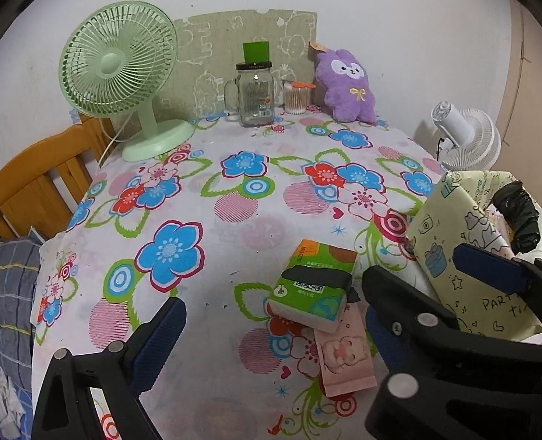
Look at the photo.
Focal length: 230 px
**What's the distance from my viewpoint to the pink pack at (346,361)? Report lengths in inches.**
5.3 inches.

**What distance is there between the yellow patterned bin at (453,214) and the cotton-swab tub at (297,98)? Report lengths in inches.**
17.7 inches.

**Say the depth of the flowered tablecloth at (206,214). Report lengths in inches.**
10.4 inches.

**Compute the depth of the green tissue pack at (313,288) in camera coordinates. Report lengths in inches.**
6.4 inches.

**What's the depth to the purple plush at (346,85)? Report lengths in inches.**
17.2 inches.

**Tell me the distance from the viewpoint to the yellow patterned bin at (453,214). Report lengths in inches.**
5.6 inches.

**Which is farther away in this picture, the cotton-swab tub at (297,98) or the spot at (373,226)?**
The cotton-swab tub at (297,98).

